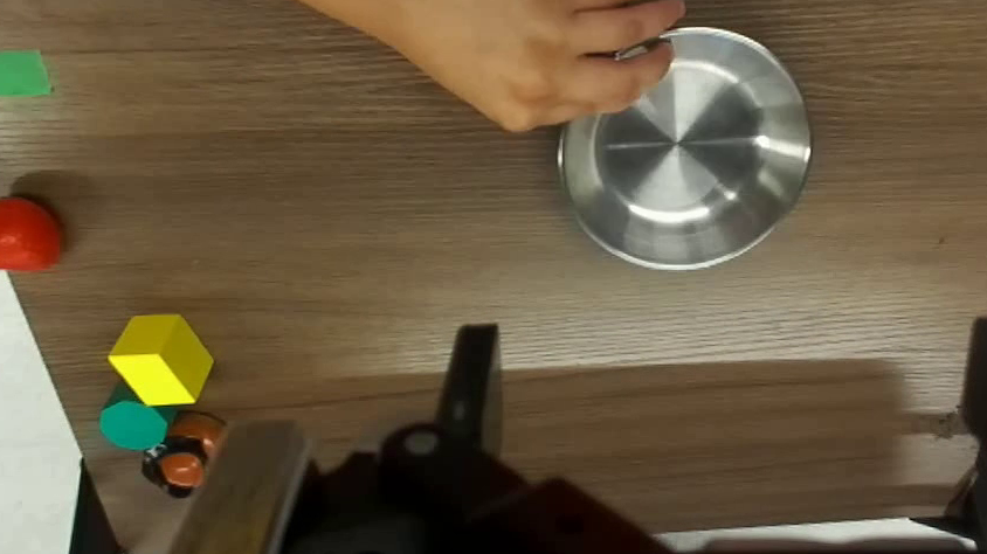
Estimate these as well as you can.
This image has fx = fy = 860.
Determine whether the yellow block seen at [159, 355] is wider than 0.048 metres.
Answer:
yes
